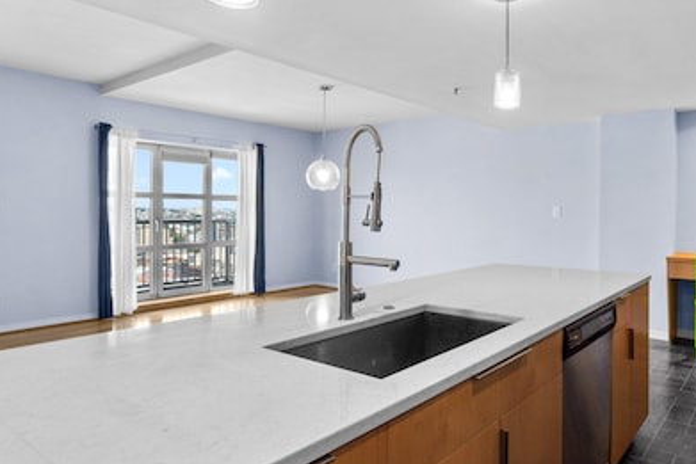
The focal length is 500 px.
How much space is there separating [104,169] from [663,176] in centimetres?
579

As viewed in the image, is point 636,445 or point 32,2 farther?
point 32,2

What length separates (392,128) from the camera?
7041 millimetres

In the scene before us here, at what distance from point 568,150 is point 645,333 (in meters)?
3.25

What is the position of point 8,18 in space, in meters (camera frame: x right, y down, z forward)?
(-2.31, -1.49, 3.86)

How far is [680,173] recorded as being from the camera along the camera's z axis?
4496 millimetres

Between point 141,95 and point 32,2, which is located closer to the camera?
point 32,2

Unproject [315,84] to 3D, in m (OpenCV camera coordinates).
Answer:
(-0.27, -1.45, 4.98)

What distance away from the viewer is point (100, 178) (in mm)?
5862

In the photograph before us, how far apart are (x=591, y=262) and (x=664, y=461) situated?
123 inches

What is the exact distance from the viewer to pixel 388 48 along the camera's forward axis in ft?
10.0

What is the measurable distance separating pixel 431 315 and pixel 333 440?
1143 millimetres

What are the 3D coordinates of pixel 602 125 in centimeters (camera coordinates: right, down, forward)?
(263, -110, 480)

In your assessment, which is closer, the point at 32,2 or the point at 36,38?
the point at 32,2

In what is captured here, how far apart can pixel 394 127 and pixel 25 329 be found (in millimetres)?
4740

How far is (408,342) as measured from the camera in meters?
1.90

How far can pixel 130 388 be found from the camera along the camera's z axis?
3.65 ft

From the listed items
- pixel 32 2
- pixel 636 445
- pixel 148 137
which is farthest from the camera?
pixel 148 137

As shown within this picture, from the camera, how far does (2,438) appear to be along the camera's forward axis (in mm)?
898

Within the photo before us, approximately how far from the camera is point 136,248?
629cm

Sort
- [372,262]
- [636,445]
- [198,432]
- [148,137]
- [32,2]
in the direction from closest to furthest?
[198,432], [372,262], [636,445], [32,2], [148,137]

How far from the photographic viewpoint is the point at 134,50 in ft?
14.6

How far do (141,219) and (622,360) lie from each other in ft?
19.3
